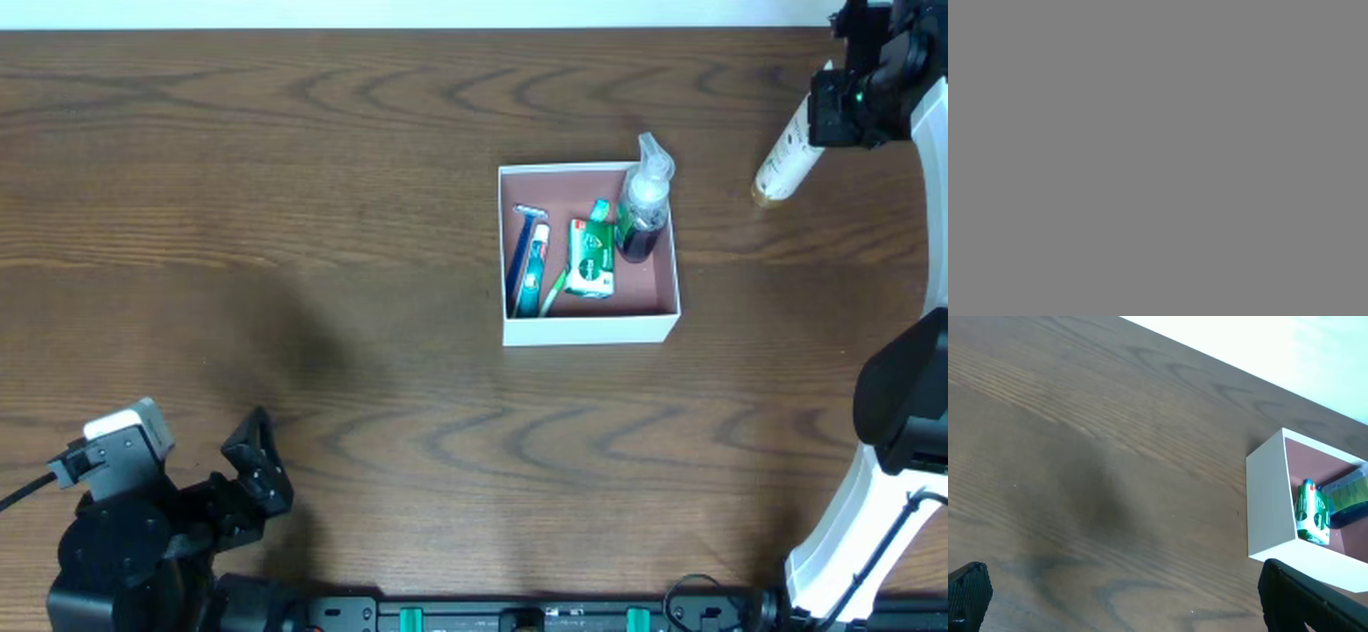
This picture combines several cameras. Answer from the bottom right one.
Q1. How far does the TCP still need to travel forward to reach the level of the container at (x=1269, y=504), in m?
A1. 0.279 meters or so.

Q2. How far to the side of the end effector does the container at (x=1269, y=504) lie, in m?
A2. 0.219 meters to the right, roughly.

